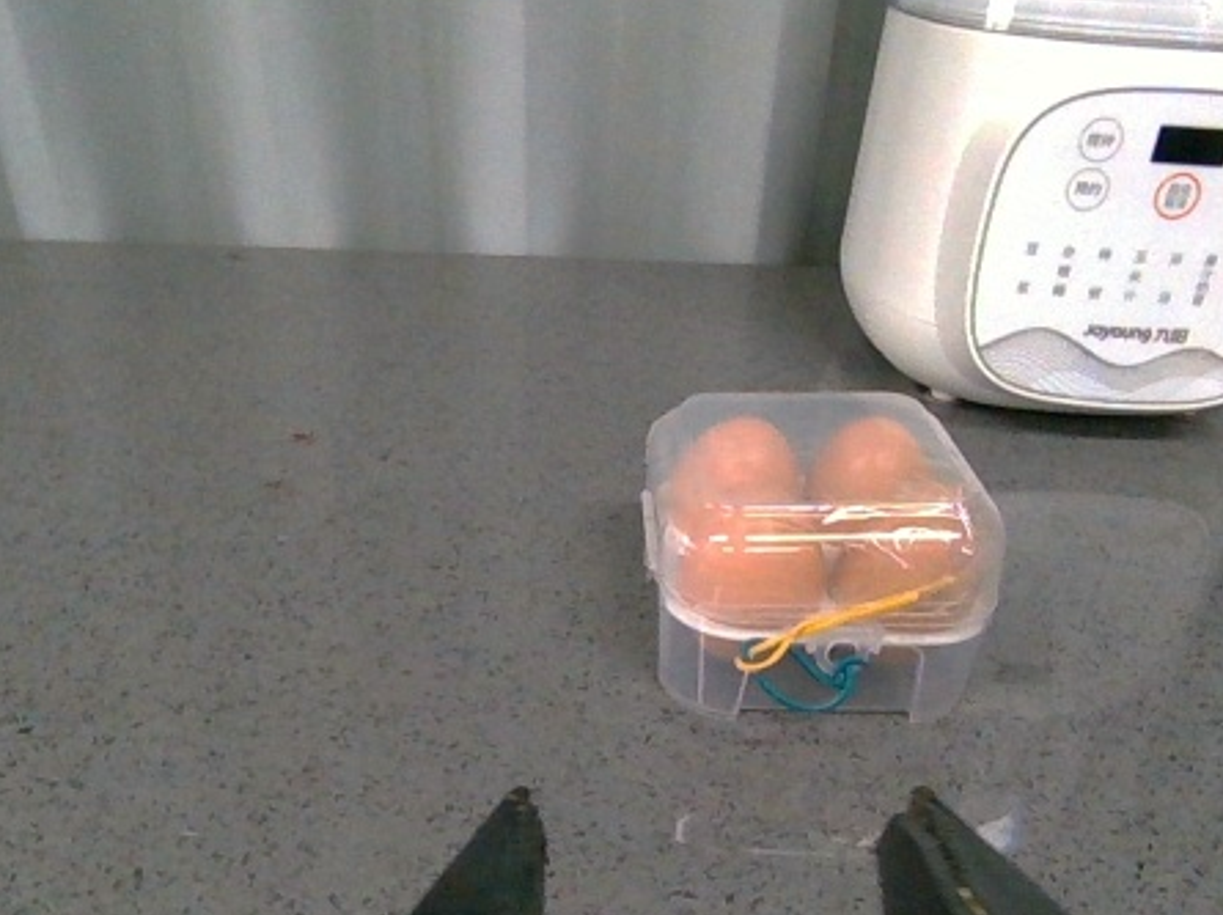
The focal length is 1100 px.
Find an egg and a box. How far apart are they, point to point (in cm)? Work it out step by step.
Egg: pixel (748, 564), depth ≈ 30.2 cm
Box: pixel (820, 523), depth ≈ 30.1 cm
Difference across the image ≈ 2.2 cm
Depth difference = 30.2 - 30.1 = 0.1 cm
Total distance = √(difference across the image² + depth difference²) = √(2.2² + 0.1²) = 2.2 cm
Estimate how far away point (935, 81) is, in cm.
47.0
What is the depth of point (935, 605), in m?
0.302
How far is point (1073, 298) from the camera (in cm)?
46.5
